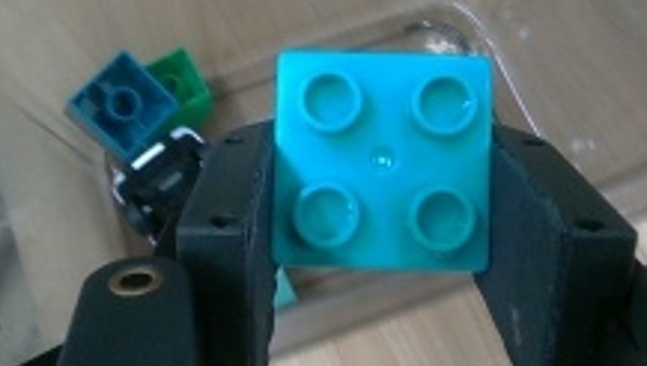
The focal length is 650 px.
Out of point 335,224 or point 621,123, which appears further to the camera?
point 621,123

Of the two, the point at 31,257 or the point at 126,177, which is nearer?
the point at 126,177

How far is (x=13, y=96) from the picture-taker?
0.800 ft

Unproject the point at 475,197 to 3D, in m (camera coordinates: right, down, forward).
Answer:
(0.023, 0.002, 0.101)

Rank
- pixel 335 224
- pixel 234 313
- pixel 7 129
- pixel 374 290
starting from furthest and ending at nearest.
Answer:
pixel 7 129 > pixel 374 290 > pixel 335 224 > pixel 234 313

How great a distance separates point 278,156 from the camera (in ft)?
0.343

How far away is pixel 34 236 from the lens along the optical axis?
29.6 centimetres

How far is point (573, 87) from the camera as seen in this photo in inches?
12.03

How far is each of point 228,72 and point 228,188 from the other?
241 millimetres

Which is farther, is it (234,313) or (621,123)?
(621,123)

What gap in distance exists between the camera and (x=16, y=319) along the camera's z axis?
0.189 meters

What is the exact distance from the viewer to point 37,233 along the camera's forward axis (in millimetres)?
297

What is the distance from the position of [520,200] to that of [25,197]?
26.8 cm

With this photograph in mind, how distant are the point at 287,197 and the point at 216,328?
32mm

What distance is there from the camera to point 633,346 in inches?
2.85

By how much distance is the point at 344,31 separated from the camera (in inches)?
12.58

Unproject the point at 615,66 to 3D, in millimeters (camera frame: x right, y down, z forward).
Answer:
(139, -56, 308)

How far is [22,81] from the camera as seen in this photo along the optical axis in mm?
250

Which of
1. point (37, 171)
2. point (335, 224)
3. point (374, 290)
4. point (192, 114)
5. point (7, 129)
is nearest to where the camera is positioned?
point (335, 224)

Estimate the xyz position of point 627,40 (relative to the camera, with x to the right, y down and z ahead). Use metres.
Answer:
(0.147, -0.070, 0.312)

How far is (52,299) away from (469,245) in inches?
9.39

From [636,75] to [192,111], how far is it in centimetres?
20.8
